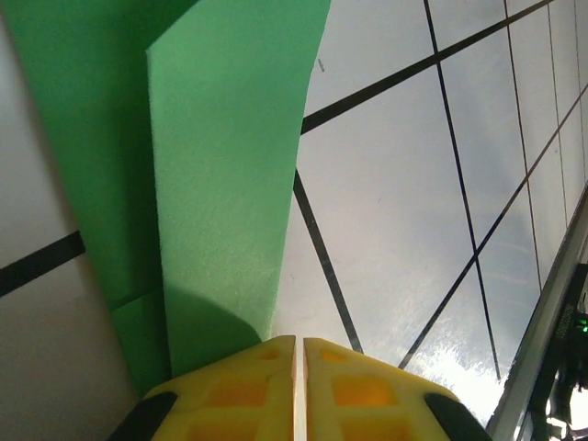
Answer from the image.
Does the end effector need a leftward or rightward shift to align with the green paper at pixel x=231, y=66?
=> left
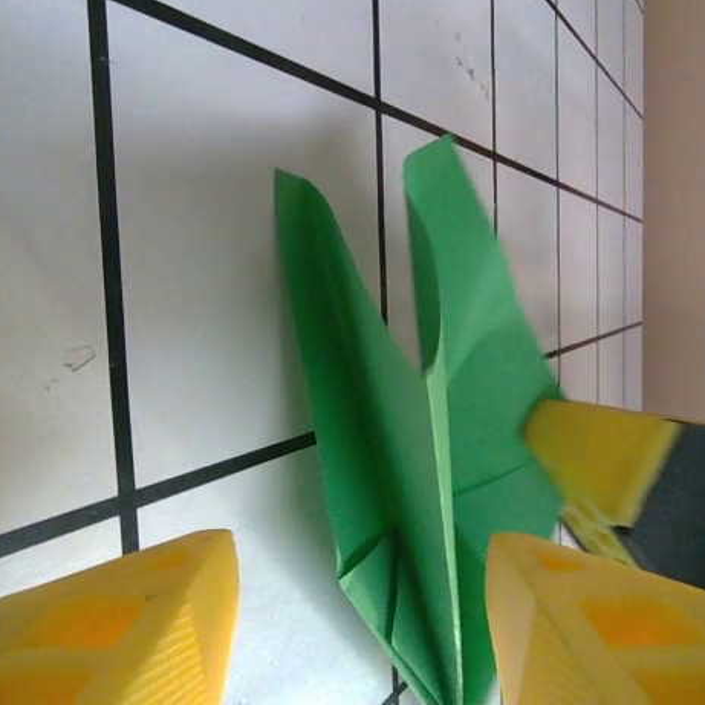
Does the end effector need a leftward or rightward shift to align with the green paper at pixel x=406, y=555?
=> right
